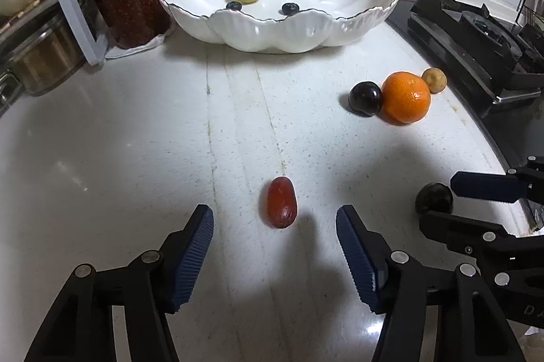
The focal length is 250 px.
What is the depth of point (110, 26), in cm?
24.1
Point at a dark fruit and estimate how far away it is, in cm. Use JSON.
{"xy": [365, 98], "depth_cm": 18.4}
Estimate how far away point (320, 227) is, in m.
0.146
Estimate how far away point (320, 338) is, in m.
0.106
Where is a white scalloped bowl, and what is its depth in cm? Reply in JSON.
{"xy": [341, 2], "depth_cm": 30.6}
